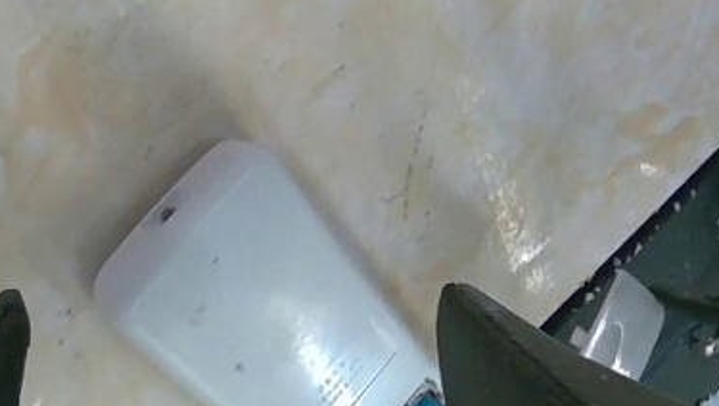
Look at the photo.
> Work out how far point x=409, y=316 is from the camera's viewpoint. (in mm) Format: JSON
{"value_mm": 257}
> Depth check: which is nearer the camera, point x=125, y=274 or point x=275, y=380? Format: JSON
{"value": "point x=125, y=274"}
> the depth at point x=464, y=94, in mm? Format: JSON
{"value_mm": 250}
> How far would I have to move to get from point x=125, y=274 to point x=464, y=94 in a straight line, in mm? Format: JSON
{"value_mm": 118}
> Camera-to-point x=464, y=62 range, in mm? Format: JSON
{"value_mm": 246}
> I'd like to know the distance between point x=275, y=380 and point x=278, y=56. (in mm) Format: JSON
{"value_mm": 81}
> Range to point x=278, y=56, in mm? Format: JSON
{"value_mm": 203}
